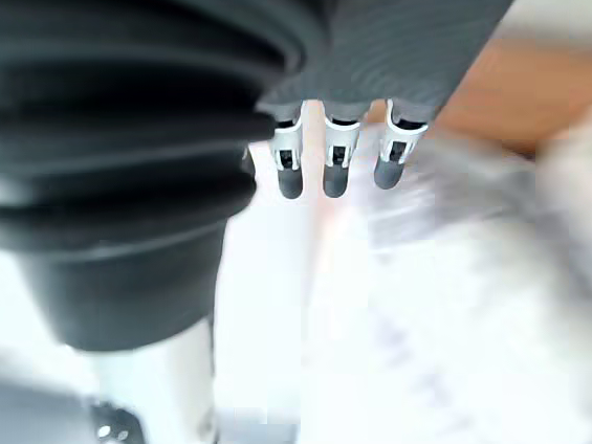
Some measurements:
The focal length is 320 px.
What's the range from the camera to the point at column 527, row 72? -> 22.3 centimeters
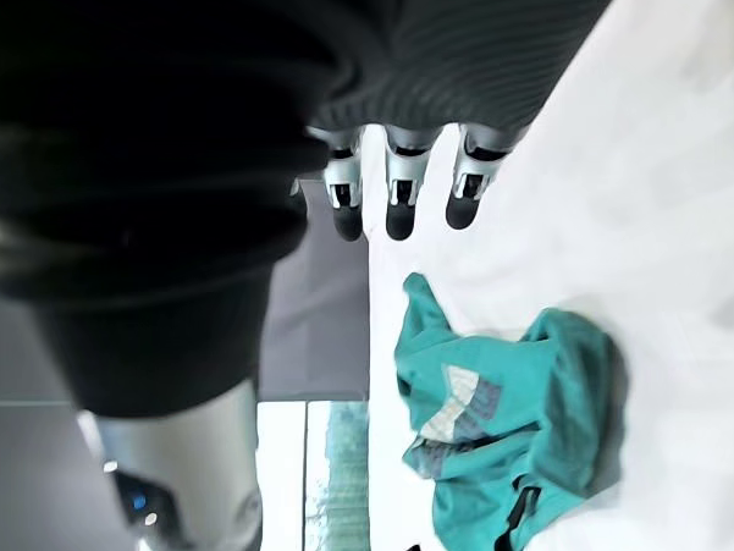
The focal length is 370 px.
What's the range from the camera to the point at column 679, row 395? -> 18.0 centimeters
